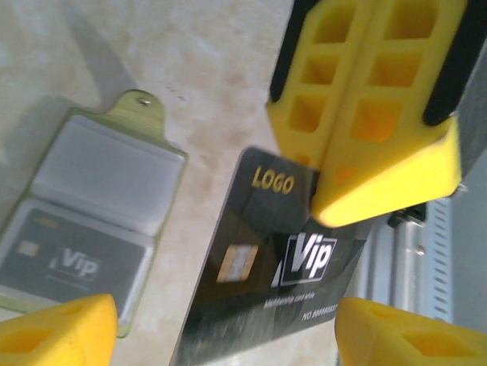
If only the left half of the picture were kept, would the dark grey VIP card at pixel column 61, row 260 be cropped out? no
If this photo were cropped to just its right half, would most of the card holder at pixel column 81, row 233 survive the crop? no
